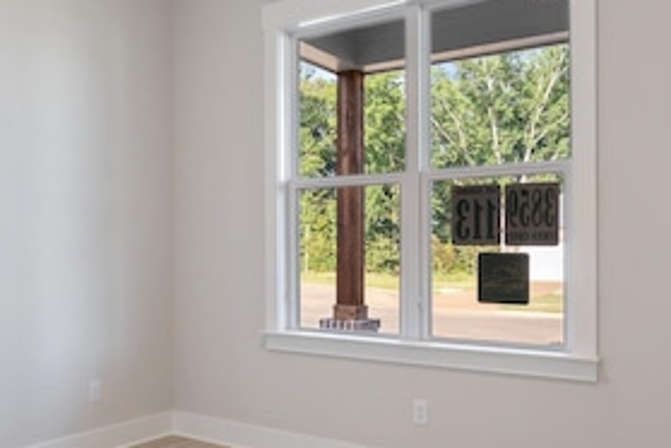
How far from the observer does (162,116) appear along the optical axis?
14.7 feet

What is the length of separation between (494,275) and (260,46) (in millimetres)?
1889

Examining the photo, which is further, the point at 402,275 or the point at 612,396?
the point at 402,275

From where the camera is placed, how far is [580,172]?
3251 millimetres

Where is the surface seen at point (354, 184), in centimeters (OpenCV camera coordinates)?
(9, -21, 401)

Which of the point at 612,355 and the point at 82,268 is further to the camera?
the point at 82,268

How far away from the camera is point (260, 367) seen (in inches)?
162

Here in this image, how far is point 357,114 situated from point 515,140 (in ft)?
3.15

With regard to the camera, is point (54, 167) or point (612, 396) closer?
point (612, 396)

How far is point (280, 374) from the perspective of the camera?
404 cm

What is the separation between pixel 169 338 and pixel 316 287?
1.06 meters

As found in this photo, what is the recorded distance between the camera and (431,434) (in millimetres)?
3532

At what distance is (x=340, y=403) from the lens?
382cm

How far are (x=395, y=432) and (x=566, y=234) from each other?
1.28 metres

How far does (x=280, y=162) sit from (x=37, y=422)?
1.98 metres

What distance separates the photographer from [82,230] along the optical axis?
12.7 ft

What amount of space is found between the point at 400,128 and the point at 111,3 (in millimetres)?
1857

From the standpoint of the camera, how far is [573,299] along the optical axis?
3236 mm

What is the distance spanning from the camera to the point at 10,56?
350cm

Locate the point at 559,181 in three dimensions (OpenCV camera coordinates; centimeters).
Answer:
(100, -18, 340)

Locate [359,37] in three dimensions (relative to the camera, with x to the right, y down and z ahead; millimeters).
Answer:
(111, -1039, 4100)
